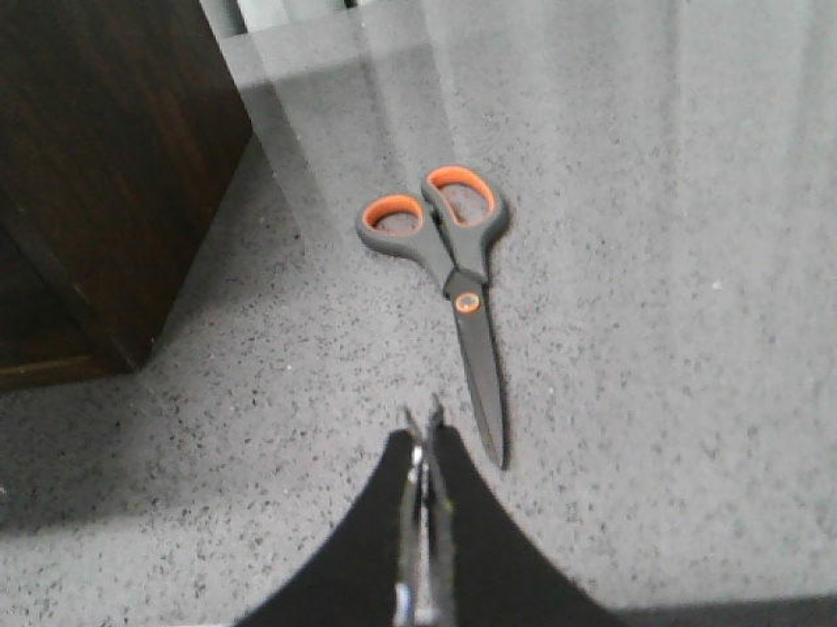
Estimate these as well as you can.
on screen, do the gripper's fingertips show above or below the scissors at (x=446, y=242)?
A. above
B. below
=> B. below
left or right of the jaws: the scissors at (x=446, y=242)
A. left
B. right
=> B. right
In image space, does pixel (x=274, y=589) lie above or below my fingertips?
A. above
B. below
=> B. below
